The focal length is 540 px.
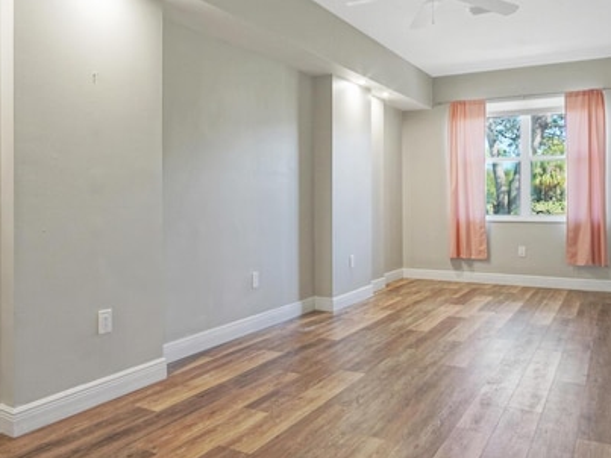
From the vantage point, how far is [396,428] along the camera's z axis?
8.53 feet

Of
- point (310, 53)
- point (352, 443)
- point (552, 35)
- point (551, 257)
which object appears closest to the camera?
point (352, 443)

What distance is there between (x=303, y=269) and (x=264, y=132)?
1372 millimetres

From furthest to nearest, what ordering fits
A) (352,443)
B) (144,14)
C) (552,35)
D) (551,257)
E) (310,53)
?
(551,257)
(552,35)
(310,53)
(144,14)
(352,443)

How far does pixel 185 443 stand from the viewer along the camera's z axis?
248 cm

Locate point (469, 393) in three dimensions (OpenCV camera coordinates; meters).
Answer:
(0.91, 0.90, 3.02)

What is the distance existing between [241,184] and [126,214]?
134 cm

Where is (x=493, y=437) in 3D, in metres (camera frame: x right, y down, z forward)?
(0.85, 0.94, 2.48)

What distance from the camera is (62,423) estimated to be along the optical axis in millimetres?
2698

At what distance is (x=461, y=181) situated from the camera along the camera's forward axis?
21.9 feet

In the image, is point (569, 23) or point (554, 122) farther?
point (554, 122)

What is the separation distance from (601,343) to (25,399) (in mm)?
3719

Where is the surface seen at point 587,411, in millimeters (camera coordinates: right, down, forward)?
(1430, 921, 2746)

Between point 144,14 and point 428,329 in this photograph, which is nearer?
point 144,14

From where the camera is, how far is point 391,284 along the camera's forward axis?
6.72 metres

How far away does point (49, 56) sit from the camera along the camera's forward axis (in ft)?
8.50

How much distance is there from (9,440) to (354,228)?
3605 millimetres

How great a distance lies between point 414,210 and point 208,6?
178 inches

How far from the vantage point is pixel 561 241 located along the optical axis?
20.5 feet

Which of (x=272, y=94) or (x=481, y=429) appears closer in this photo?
(x=481, y=429)

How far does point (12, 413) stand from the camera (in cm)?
254

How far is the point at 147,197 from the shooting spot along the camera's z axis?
10.4ft

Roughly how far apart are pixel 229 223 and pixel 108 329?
140 cm
